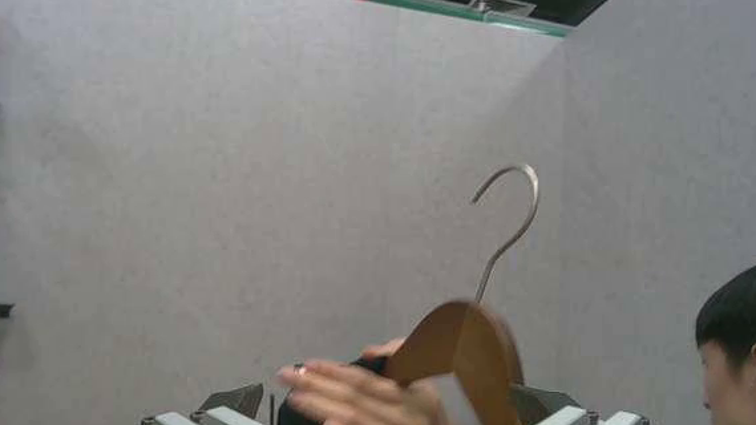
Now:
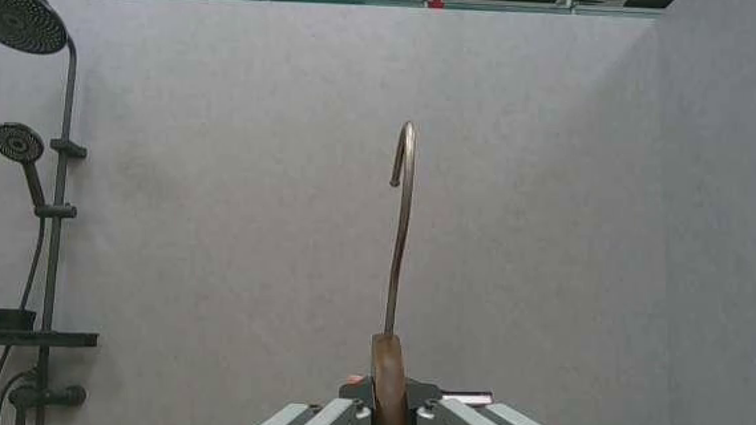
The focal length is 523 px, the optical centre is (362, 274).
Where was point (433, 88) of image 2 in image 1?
[367, 79]
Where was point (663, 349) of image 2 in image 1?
[554, 331]
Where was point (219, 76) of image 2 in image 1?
[152, 43]
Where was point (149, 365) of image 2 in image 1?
[69, 339]
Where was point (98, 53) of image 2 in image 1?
[13, 1]
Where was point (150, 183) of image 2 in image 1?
[73, 149]
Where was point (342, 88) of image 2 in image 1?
[279, 69]
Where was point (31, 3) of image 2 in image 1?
out of view
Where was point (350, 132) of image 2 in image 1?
[285, 114]
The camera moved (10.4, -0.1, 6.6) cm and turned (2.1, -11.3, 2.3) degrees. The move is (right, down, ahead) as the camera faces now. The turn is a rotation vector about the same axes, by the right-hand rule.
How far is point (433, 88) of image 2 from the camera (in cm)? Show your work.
Match in image 1: (367, 79)
Lens distortion: small
Corrected for the turn = (367, 79) rotated by (-2.1, 11.3, -2.3) degrees = (463, 95)
Disparity in x = 463 - 433 = 30 px
Pixels from centre = 463 - 362 = 101 px
Depth = (focal length * move right - pixels from centre * move ahead) / disparity = (523 * 10.4 - 101 * 6.6) / 30 = (5439.2 - 666.6) / 30 = 4772.6 / 30 = 159.1 cm
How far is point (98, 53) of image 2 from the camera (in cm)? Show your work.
Match in image 1: (13, 1)
Lens distortion: small
Corrected for the turn = (13, 1) rotated by (-2.1, 11.3, -2.3) degrees = (142, 61)
Disparity in x = 142 - 98 = 44 px
Pixels from centre = 142 - 362 = -220 px
Depth = (focal length * move right - pixels from centre * move ahead) / disparity = (523 * 10.4 - (-220) * 6.6) / 44 = (5439.2 - (-1452)) / 44 = 6891.2 / 44 = 156.6 cm
